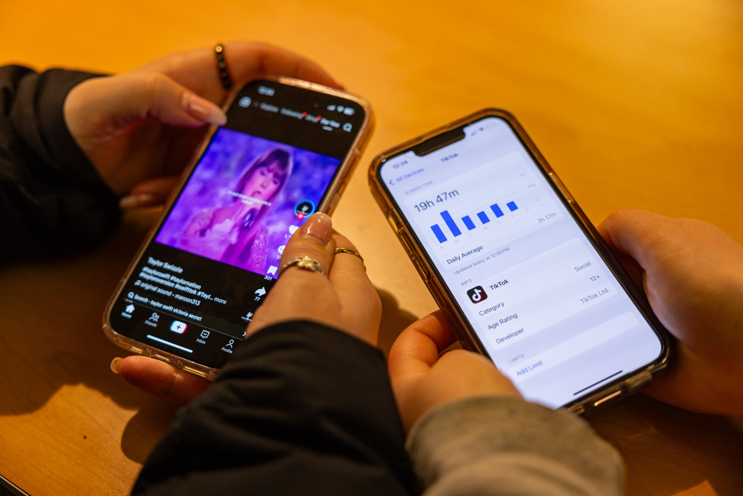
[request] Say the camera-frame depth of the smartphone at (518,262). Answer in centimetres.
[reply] 24.0 cm.
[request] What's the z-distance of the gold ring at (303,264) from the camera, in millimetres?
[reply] 208 mm.
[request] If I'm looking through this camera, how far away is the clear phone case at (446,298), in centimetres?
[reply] 23.5 cm.
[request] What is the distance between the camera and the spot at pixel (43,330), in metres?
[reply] 0.263 m.
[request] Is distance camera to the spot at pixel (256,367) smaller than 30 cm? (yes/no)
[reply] Yes.
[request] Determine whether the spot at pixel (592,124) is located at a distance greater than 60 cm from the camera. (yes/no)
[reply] No.
